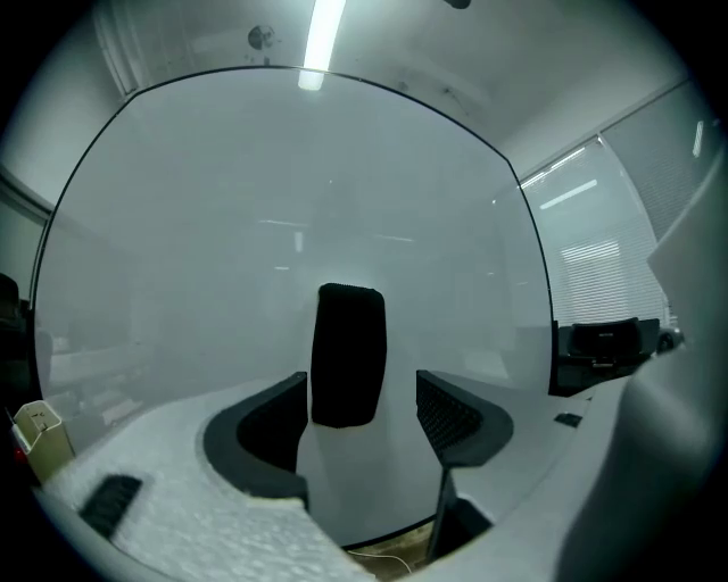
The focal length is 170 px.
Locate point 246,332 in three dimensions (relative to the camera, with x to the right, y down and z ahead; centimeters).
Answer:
(-9.5, 3.4, 12.0)

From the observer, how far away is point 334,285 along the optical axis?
15.0 cm

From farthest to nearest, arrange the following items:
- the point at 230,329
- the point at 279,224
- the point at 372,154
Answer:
1. the point at 372,154
2. the point at 279,224
3. the point at 230,329

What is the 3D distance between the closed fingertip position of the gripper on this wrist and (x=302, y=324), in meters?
0.07

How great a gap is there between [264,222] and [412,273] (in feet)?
0.51

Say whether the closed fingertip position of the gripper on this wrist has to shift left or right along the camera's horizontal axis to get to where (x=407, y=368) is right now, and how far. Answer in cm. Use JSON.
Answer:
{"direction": "right", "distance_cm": 3.6}

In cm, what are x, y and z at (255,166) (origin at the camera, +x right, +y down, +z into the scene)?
(-11.6, -13.1, 14.0)

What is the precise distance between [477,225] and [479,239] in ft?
0.08

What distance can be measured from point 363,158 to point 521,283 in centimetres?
36.2

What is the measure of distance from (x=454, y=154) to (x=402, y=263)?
11.66 inches

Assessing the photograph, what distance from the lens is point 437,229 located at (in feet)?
0.68

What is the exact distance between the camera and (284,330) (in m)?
0.13

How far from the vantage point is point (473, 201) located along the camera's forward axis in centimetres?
25.4

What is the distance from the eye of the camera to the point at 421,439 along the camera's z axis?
0.15 m

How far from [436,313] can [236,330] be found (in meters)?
0.20

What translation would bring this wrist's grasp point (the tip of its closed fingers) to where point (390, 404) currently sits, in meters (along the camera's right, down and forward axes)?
(0.018, 0.060, 0.041)

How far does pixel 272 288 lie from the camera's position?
133 millimetres

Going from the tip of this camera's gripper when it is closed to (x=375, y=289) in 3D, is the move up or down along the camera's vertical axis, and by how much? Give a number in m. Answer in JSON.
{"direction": "up", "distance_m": 0.054}

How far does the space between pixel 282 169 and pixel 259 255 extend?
0.325ft

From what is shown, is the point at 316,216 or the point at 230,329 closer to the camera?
the point at 230,329

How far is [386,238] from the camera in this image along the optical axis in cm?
17.8

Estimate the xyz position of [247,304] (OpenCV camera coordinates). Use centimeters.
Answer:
(-9.6, 1.1, 12.4)

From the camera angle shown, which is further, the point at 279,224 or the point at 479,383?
the point at 479,383

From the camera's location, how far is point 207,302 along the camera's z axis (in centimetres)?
11.2

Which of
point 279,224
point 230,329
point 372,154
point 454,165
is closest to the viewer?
point 230,329

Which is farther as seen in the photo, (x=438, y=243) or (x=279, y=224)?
(x=438, y=243)

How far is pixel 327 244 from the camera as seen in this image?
0.15m
